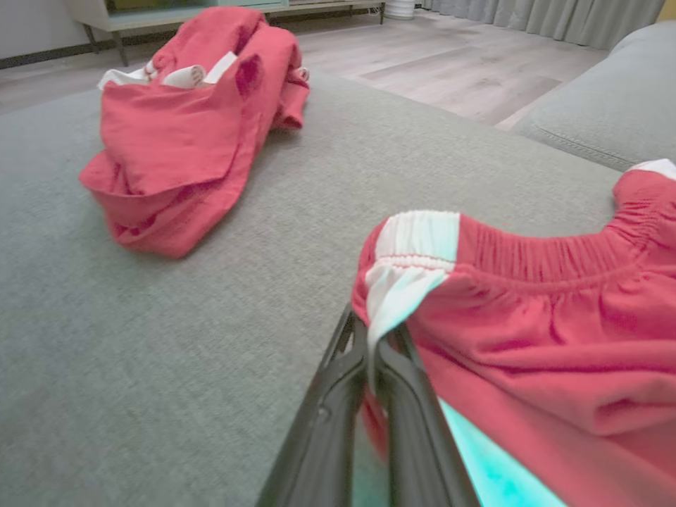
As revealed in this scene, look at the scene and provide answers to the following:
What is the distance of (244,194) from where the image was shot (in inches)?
8.50

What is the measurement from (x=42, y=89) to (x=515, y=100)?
204.2 cm

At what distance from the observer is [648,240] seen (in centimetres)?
13.8

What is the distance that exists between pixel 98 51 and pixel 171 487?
2.472 meters

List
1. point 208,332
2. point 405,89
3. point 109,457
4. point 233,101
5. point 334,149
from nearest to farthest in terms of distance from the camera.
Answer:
point 109,457 → point 208,332 → point 233,101 → point 334,149 → point 405,89

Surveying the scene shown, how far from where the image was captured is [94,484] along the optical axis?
0.371ft

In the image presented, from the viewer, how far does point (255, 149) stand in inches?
8.64

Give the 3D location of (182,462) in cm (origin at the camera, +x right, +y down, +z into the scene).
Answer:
(-5.2, 7.0, 11.4)

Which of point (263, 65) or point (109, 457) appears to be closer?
point (109, 457)

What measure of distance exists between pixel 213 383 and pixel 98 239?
4.63 inches

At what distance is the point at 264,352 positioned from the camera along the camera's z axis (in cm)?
13.9

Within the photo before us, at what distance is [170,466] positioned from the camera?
114mm

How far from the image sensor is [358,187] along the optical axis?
222mm

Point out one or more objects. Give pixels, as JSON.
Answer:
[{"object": "shorts", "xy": [620, 331]}]

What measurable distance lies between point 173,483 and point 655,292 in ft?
0.586

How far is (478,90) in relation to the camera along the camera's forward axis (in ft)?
5.372

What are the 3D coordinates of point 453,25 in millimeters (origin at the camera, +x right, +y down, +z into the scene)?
(955, -1874, 2914)

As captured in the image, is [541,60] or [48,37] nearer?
[48,37]
